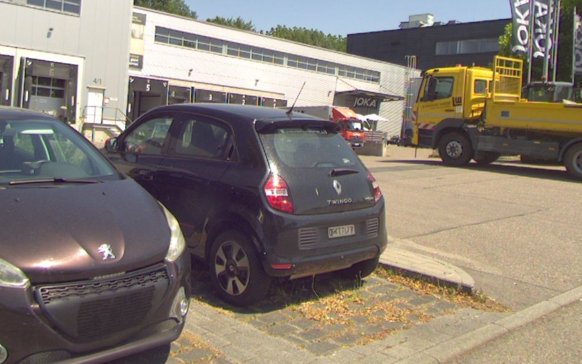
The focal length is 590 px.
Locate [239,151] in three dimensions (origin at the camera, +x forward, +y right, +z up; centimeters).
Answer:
(489, -44, 24)

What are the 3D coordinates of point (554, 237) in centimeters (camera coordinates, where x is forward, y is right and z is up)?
(840, 333, -65)

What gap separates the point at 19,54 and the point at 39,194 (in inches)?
1247

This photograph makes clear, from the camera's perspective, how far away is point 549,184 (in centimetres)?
1414

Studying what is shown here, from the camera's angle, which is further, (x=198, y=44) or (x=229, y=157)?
(x=198, y=44)

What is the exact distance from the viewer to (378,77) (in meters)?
65.8

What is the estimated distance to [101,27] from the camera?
34702 millimetres

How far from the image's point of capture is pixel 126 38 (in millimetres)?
36096

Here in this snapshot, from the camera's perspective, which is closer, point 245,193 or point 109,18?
point 245,193

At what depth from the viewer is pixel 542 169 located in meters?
17.0

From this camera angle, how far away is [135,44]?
4215 centimetres

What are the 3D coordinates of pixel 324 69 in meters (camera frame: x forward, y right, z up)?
(61.17, 3.33, 11.09)

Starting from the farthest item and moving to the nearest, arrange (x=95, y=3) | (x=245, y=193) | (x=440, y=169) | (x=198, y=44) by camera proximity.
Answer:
(x=198, y=44), (x=95, y=3), (x=440, y=169), (x=245, y=193)

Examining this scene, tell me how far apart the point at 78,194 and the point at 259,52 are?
4977 cm

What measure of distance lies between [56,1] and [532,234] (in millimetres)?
35563

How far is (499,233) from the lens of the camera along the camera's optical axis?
8.35 m

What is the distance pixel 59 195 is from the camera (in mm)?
3438

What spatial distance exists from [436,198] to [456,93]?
7443 mm

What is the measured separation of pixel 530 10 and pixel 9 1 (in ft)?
86.4

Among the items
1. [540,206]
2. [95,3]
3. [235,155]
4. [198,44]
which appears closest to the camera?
[235,155]

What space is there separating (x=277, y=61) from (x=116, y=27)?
20708 millimetres

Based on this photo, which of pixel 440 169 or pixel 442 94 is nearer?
pixel 440 169

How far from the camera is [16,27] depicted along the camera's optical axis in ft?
101
